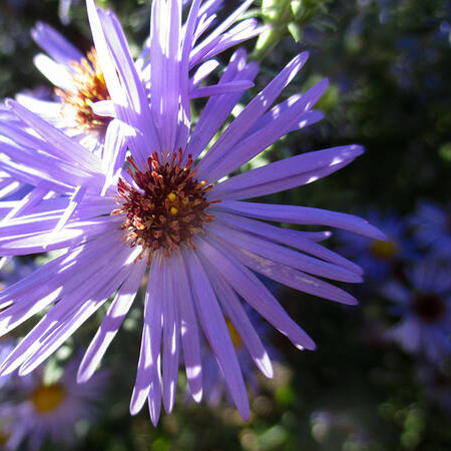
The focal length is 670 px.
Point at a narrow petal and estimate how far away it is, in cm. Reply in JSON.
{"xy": [216, 333], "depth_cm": 5.3}
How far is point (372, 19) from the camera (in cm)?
8.2
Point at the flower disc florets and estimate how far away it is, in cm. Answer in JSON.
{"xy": [163, 203], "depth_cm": 5.6}
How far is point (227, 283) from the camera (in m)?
0.055
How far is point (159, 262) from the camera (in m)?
0.057
